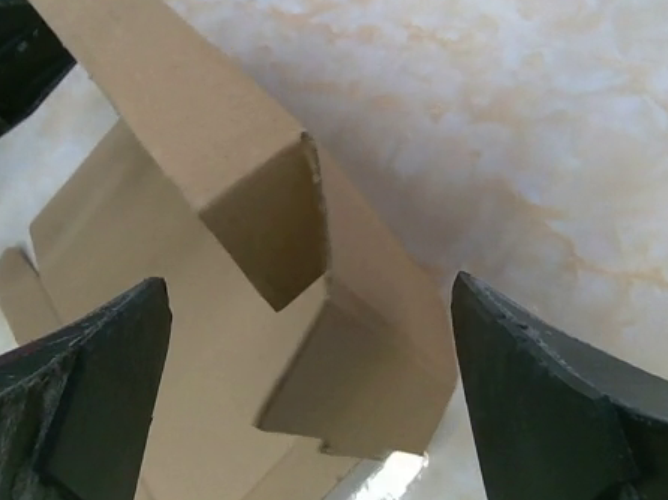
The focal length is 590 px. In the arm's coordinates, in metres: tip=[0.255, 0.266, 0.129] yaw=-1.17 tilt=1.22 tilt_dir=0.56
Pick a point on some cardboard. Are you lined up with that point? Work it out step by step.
Cardboard: pixel (252, 193)
Where the gripper would land if lowered vertically: (420, 337)
Error right in the picture ≈ -0.003 m
Error up in the picture ≈ 0.016 m
Picture right, in the arm's axes = (cos(yaw), sin(yaw)) = (cos(-1.17), sin(-1.17)) = (0.390, -0.921)
Picture up, in the arm's axes = (-sin(yaw), cos(yaw)) = (0.921, 0.390)
Move = error right · picture right + error up · picture up = -0.003 · (0.390, -0.921) + 0.016 · (0.921, 0.390) = (0.014, 0.009) m
Target = tip + move = (0.255, 0.266) + (0.014, 0.009) = (0.269, 0.275) m
Length of the move = √(0.014² + 0.009²) = 0.017 m
Lined up (within 0.02 m)? 0.017 < 0.02, so yes
